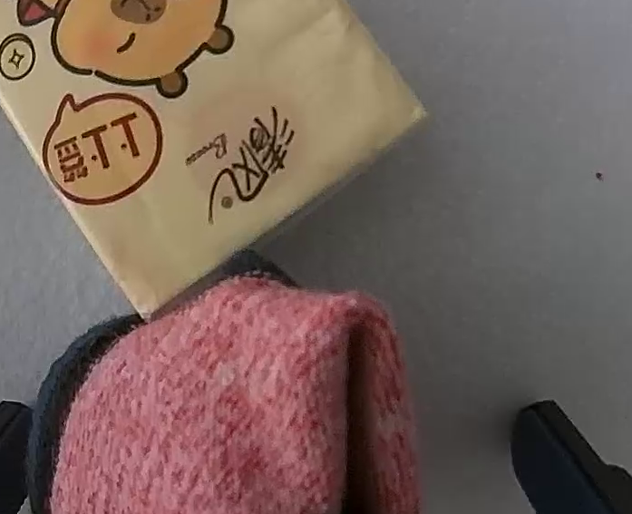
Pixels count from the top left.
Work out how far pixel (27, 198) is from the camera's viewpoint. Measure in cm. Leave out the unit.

10.0

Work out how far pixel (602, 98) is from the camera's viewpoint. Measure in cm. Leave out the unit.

10.9

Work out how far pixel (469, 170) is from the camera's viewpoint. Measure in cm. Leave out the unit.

10.7

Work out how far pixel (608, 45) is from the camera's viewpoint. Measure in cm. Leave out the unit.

10.7

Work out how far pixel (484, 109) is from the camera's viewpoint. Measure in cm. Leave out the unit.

10.6

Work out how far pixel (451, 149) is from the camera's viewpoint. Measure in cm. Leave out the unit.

10.6

